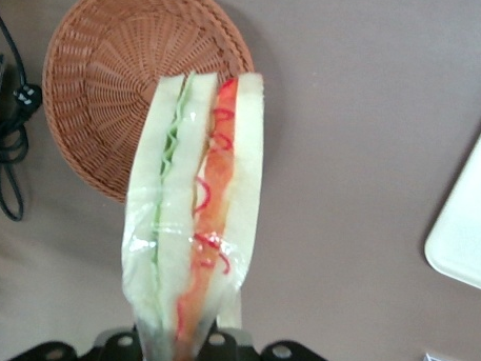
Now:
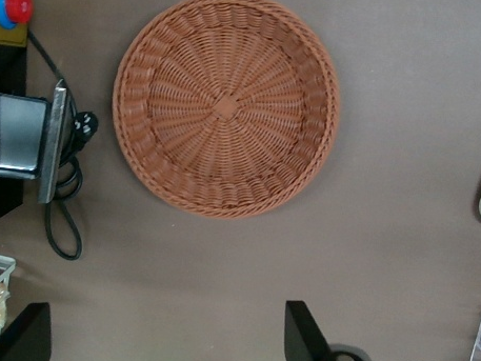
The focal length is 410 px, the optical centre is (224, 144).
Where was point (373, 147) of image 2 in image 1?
[308, 159]
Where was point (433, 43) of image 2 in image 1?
[388, 49]
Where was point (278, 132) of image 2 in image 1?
hidden
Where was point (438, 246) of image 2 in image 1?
[373, 281]
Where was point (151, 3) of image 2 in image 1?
out of view
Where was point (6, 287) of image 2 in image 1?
out of view
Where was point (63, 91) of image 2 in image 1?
out of view
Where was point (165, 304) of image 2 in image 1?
[93, 280]
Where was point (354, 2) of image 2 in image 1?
out of view
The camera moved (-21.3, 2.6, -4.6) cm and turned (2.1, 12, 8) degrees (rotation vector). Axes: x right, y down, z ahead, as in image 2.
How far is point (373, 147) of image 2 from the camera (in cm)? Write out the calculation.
Match in image 1: (308, 159)
Lens distortion: small
Without the rotation = (308, 159) rotated by (-2.1, -12, -8) degrees = (224, 168)
Shift in x = 224 - 373 = -149 px
Pixels from centre = 224 - 224 = 0 px
Depth = (focal length · move right - pixels from centre · move ahead) / shift = (410 · (-21.3) - 0 · (-4.6)) / (-149) = (-8733 - 0) / (-149) = -8733 / (-149) = 58.6 cm
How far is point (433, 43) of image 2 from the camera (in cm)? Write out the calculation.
Match in image 1: (388, 49)
Lens distortion: small
Without the rotation = (388, 49) rotated by (-2.1, -12, -8) degrees = (282, 55)
Shift in x = 282 - 433 = -151 px
Pixels from centre = 282 - 224 = 58 px
Depth = (focal length · move right - pixels from centre · move ahead) / shift = (410 · (-21.3) - 58 · (-4.6)) / (-151) = (-8733 - (-266.8)) / (-151) = -8466.2 / (-151) = 56.1 cm
